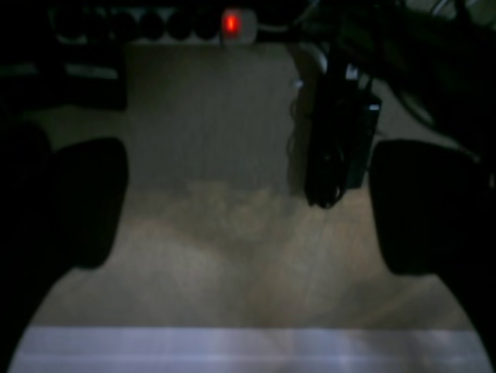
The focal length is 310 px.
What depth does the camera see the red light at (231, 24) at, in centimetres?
The red light at (231, 24) has a depth from the camera of 45.7 cm.

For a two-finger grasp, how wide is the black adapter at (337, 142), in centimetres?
The real-world width of the black adapter at (337, 142) is close to 7.9 cm.

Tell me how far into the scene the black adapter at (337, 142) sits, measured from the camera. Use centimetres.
In camera coordinates, the black adapter at (337, 142) has a depth of 60.4 cm.

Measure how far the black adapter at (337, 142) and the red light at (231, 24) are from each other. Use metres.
A string stretched from the black adapter at (337, 142) to the red light at (231, 24) would measure 0.290 m.

